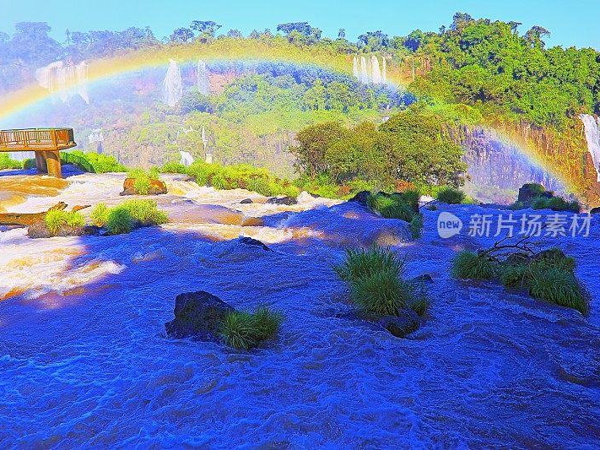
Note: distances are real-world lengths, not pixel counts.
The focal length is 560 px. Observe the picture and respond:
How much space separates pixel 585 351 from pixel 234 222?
9.92 metres

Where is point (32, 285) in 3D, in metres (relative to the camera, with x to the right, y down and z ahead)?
(-3.96, 0.90, 8.27)

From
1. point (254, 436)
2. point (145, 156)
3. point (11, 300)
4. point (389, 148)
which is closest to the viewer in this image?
point (254, 436)

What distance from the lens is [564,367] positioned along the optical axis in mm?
5202

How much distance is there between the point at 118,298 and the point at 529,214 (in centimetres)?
1209

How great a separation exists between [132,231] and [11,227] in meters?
2.84

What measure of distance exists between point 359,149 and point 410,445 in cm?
3367

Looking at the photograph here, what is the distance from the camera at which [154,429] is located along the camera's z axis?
13.8ft

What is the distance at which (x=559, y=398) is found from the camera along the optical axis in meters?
4.59

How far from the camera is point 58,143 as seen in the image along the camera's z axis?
21741 mm

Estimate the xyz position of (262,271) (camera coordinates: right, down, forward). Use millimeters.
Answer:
(-581, 725, 8817)

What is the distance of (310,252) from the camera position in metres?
10.6

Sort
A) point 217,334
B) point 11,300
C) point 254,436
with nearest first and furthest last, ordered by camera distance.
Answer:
point 254,436, point 217,334, point 11,300

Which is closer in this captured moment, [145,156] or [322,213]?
[322,213]

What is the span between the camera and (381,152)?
120 ft

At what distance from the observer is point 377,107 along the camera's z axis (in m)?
77.8

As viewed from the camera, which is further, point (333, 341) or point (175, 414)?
point (333, 341)

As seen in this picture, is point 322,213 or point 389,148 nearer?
point 322,213

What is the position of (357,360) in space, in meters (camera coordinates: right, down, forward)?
(0.54, 1.28, 5.35)

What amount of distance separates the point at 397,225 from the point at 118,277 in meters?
6.28

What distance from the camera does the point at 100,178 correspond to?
2324 cm

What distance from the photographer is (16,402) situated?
15.3 ft

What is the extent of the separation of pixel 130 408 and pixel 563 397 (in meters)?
3.50
